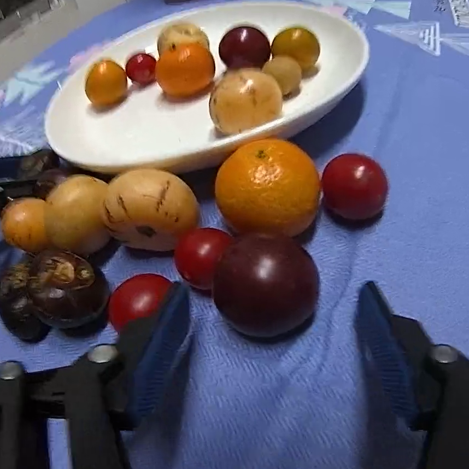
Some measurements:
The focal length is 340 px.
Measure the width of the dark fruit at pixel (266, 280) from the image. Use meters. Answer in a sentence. Side to side, the width of the dark fruit at pixel (266, 280) is about 0.038 m.
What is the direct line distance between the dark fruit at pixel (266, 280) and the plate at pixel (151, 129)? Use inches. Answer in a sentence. The dark fruit at pixel (266, 280) and the plate at pixel (151, 129) sit about 6.3 in from each other.
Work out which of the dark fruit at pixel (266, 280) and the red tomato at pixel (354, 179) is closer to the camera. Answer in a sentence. Of the red tomato at pixel (354, 179) and the dark fruit at pixel (266, 280), the one nearer the lens is the dark fruit.
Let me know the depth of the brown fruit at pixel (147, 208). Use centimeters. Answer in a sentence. The z-distance from the camera to the brown fruit at pixel (147, 208) is 13.5 cm.
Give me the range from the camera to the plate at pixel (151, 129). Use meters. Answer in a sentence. From the viewpoint of this photo, the plate at pixel (151, 129) is 0.222 m away.
